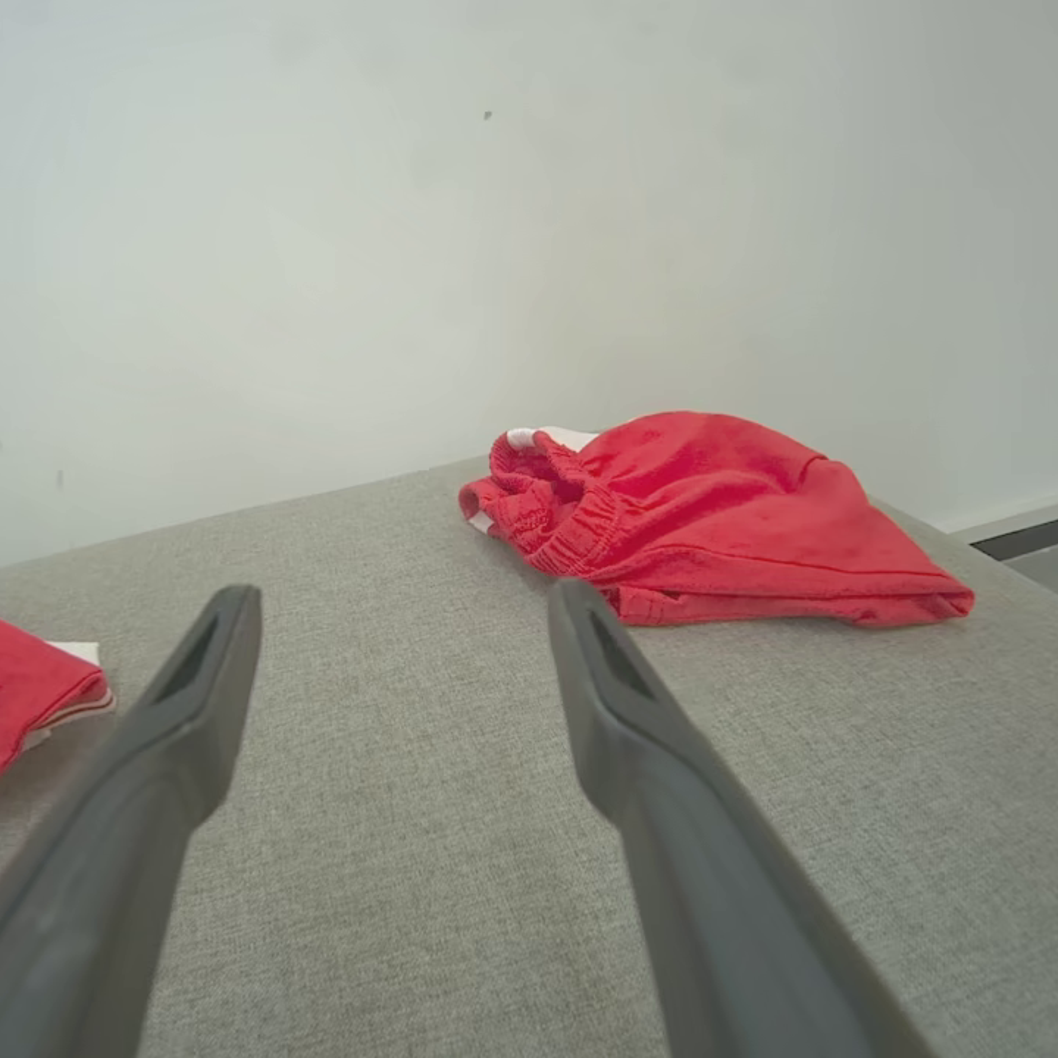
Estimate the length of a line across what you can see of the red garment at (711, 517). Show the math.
True size: about 19.1 cm
Opposite edges: (464, 516), (889, 519)
Apparent size = sqrt((889 - 464)^2 + (519 - 516)^2) = 425 px
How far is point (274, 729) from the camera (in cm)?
26.1
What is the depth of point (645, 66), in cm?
52.7
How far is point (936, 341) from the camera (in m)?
0.676
